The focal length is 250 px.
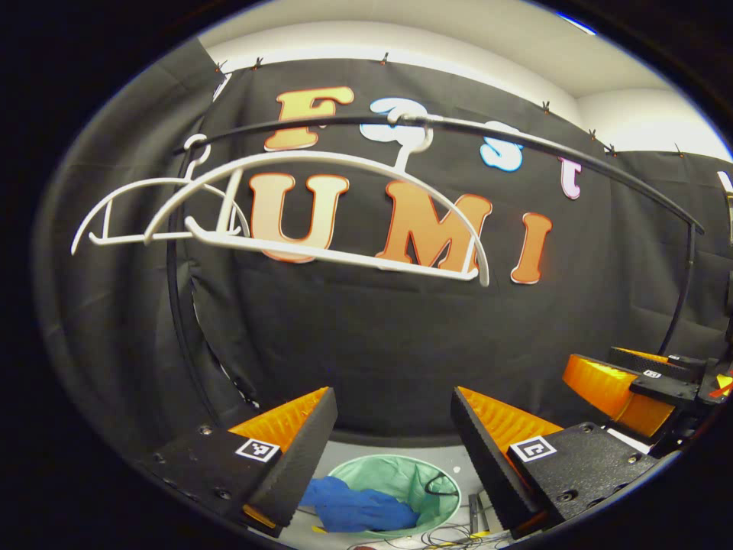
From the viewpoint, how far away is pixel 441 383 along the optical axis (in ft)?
2.82

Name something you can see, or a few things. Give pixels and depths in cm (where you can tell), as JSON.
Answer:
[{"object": "blue garment", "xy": [357, 507]}, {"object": "black rail", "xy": [521, 140], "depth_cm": 15.9}, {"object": "pale green laundry hamper", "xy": [408, 472]}]

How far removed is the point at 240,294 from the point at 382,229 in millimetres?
576

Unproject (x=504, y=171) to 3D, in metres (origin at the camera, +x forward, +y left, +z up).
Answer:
(0.651, -0.446, 0.400)

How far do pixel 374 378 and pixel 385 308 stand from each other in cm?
34.2

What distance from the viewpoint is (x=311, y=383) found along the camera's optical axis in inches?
35.28

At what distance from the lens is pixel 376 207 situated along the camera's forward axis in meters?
0.69

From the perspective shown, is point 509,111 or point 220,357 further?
point 220,357

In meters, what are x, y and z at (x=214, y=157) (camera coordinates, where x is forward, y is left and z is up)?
(0.663, 0.572, 0.478)

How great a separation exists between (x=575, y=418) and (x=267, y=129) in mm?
1792

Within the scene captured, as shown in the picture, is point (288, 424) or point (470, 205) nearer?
point (288, 424)

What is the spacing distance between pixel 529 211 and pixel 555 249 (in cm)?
20.4

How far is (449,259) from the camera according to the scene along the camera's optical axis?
0.73m

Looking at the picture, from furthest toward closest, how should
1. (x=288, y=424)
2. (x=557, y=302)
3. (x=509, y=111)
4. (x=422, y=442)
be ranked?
(x=422, y=442) → (x=557, y=302) → (x=509, y=111) → (x=288, y=424)

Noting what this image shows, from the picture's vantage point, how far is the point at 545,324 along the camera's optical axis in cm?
77.4

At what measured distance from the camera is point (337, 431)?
96.8cm

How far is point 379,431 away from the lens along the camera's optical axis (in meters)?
0.97

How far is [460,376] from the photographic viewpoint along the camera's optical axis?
848mm
